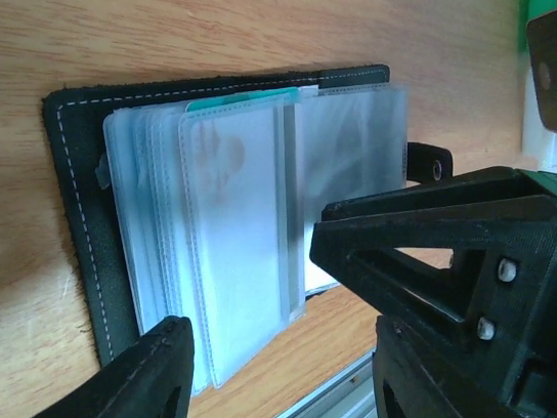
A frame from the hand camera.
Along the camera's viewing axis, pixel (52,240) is 104 mm out.
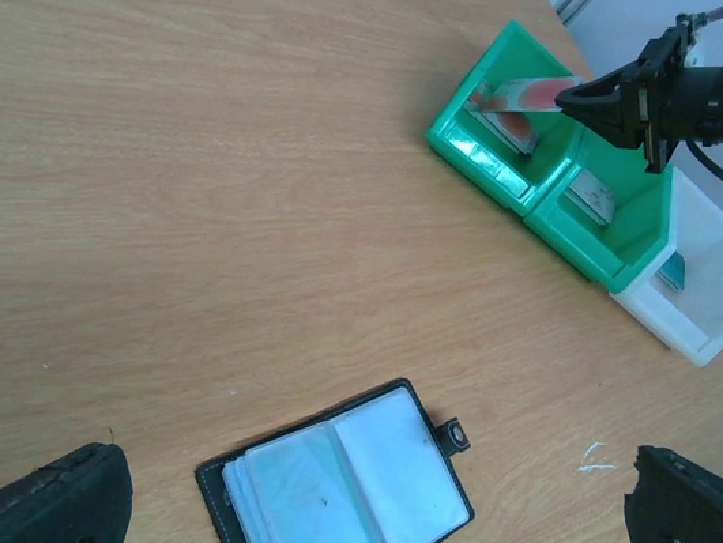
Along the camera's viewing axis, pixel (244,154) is 406 mm out.
